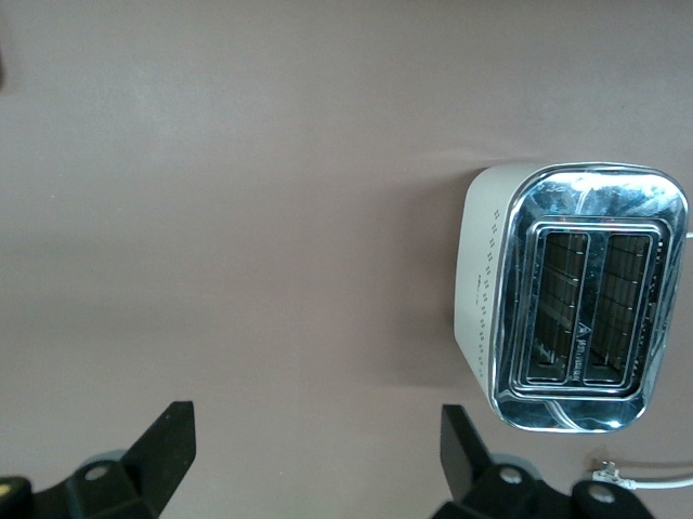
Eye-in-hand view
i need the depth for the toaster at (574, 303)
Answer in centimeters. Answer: The depth is 36.5 centimeters.
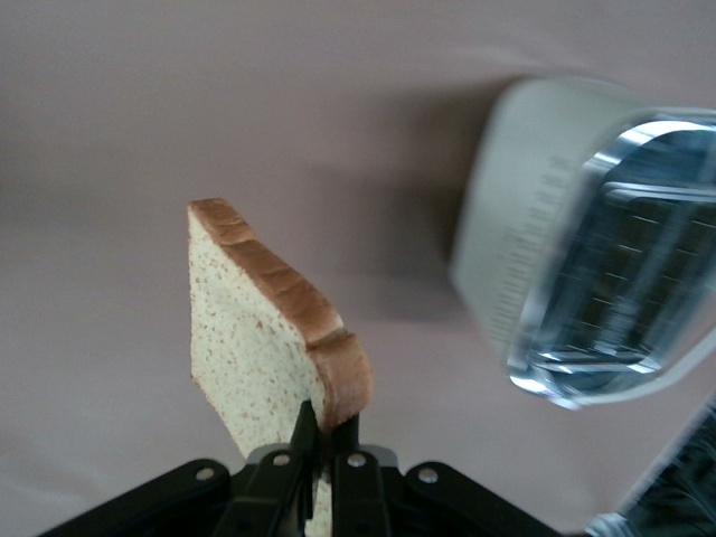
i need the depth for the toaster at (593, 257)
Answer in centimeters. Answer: The depth is 31.2 centimeters.
